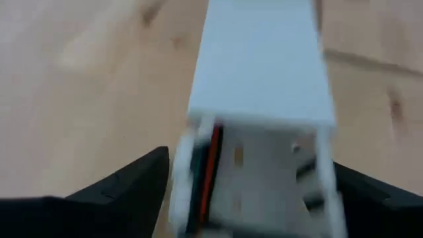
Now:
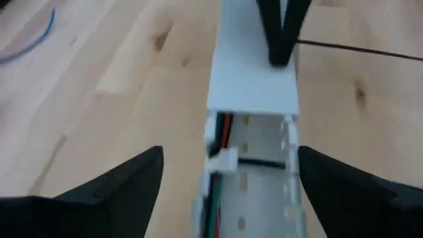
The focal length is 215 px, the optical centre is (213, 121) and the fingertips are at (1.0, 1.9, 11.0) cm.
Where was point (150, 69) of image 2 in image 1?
[131, 45]
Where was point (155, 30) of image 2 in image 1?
[144, 2]
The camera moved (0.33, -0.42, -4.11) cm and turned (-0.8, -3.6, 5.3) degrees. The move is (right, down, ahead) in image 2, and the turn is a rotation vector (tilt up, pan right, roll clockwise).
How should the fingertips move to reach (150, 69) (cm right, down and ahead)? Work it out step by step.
Match in image 1: (131, 45)
Lens distortion: small
With the camera's turn undone = (131, 45) rotated by (0.8, 3.6, -5.3) degrees = (139, 51)
Disparity in y = 51 − 69 = -18 px
Pixels from centre = 51 − 121 = -70 px
Depth = (focal length × move down − pixels from centre × move ahead) ÷ disparity = (215 × (-0.42) − (-70) × (-4.11)) ÷ (-18) = (-90.3 − 287.7) ÷ (-18) = -378 ÷ (-18) = 21.0 cm
Right of the camera = (x − centre x) × depth ÷ focal length = (150 − 213) × 21.0 ÷ 215 = -6.2 cm
Down from the camera = (y − centre y) × depth ÷ focal length = (69 − 121) × 21.0 ÷ 215 = -5.1 cm
Offset = (right, down, depth) − fingertips = (-6.2, -5.1, 21.0) − (1.0, 1.9, 11.0) = (-7.2, -7.0, 10.0) cm
Between the fingers? no
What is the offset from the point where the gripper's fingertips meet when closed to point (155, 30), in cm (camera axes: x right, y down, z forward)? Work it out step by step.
Match in image 1: (144, 2)
Lens distortion: small
With the camera's turn undone = (144, 2) rotated by (0.8, 3.6, -5.3) degrees = (148, 7)
Disparity in y = 7 − 30 = -23 px
Pixels from centre = 7 − 121 = -114 px
Depth = (focal length × move down − pixels from centre × move ahead) ÷ disparity = (215 × (-0.42) − (-114) × (-4.11)) ÷ (-23) = (-90.3 − 468.54) ÷ (-23) = -558.84 ÷ (-23) = 24.3 cm
Right of the camera = (x − centre x) × depth ÷ focal length = (155 − 213) × 24.3 ÷ 215 = -6.6 cm
Down from the camera = (y − centre y) × depth ÷ focal length = (30 − 121) × 24.3 ÷ 215 = -10.3 cm
Offset = (right, down, depth) − fingertips = (-6.6, -10.3, 24.3) − (1.0, 1.9, 11.0) = (-7.6, -12.2, 13.3) cm
Between the fingers? no
